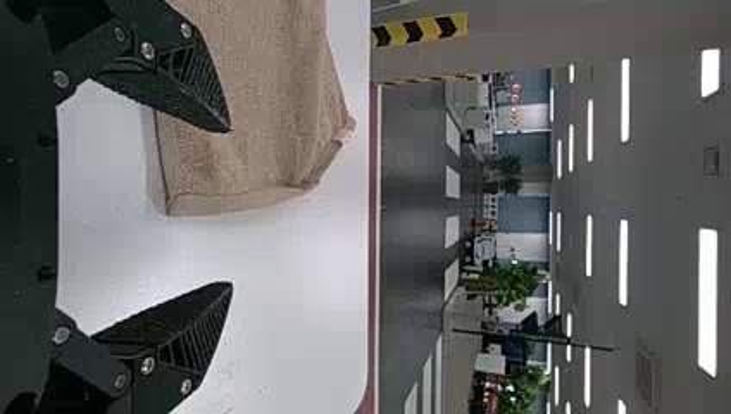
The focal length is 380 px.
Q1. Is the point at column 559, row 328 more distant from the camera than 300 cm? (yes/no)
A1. Yes.

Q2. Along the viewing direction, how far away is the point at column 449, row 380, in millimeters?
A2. Roughly 6617 mm from the viewpoint.

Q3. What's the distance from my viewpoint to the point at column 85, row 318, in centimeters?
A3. That's 20.3 cm.

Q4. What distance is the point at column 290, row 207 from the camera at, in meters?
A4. Close to 0.392 m.

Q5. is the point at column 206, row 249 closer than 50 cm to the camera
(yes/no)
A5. Yes.

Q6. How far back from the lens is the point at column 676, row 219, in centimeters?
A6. Estimated at 386.7 cm.

